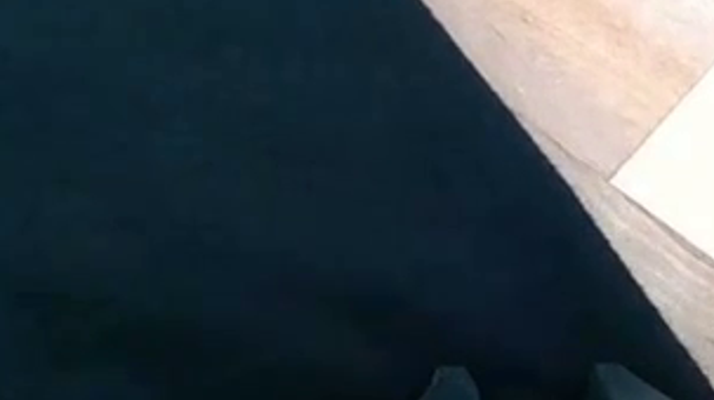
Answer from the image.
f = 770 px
Q1. distance pixel (571, 358) and pixel (121, 52)
In millimetres, please.
A1. It comes to 99 mm.

Q2. which one closer to camera, pixel (385, 361) or pixel (95, 45)?
A2. Pixel (385, 361), by the look of it.

Q3. Of the two, pixel (571, 358) and pixel (121, 90), which one is farther back?
A3. Pixel (121, 90), by depth.

Q4. What's the depth of pixel (488, 22) in this frame, in millimetres?
A4. Roughly 137 mm from the viewpoint.

Q5. What is the depth value of pixel (121, 52), in millimetres?
A5. About 150 mm.

Q6. What's the length of the vector from pixel (95, 45) to pixel (488, 22), in millimetres?
A6. About 73 mm.

Q7. Would pixel (606, 278) be more than 240 mm from the camera in this shot? Write 1 for yes and 0 for no.
A7. 0

Q8. Any idea how far pixel (385, 361) is from pixel (606, 278), in millimetres?
A8. I'd say 36 mm.

